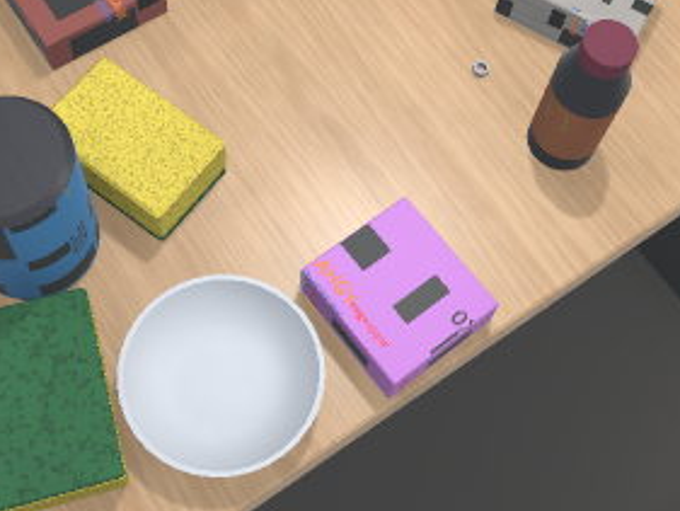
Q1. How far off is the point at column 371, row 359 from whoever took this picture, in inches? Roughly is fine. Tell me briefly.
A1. The camera is separated from the point at column 371, row 359 by 24 inches.

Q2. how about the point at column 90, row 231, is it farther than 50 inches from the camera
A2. No

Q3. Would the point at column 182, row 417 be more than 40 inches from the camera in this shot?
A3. No

